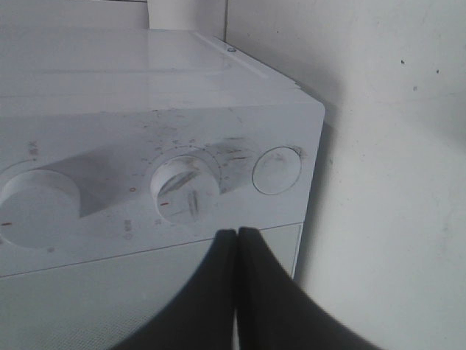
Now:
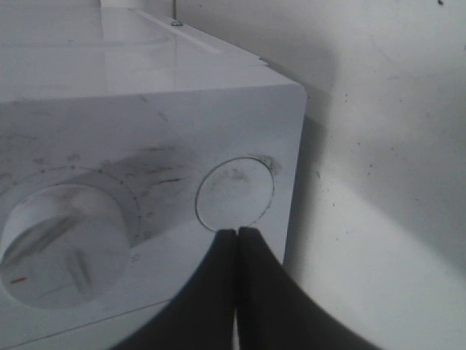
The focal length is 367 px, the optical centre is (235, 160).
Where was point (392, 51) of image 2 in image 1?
[377, 86]
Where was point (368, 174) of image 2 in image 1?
[361, 160]
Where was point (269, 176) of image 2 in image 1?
[299, 160]
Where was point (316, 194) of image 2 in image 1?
[329, 175]
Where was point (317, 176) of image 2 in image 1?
[330, 162]
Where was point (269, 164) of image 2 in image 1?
[299, 152]
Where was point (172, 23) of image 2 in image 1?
[228, 49]
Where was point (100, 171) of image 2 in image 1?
[204, 149]
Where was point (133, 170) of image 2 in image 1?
[221, 150]
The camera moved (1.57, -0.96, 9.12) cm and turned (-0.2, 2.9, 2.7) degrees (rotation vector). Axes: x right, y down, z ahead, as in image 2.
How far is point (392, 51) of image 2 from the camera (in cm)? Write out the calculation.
Same point in image 1: (377, 86)
Lens distortion: small
With the camera's turn undone = (377, 86) rotated by (0.2, -2.9, -2.7) degrees = (353, 80)
Shift in x = 353 - 392 = -39 px
Pixels from centre = 353 - 235 = 118 px
Depth = (focal length * move right - pixels from centre * move ahead) / shift = (367 * 1.57 - 118 * 9.12) / (-39) = (576.19 - 1076.16) / (-39) = -499.97 / (-39) = 12.8 cm
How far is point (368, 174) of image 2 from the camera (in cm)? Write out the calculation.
Same point in image 1: (361, 160)
Lens distortion: small
With the camera's turn undone = (361, 160) rotated by (0.2, -2.9, -2.7) degrees = (340, 153)
Shift in x = 340 - 368 = -28 px
Pixels from centre = 340 - 235 = 105 px
Depth = (focal length * move right - pixels from centre * move ahead) / shift = (367 * 1.57 - 105 * 9.12) / (-28) = (576.19 - 957.6) / (-28) = -381.41 / (-28) = 13.6 cm
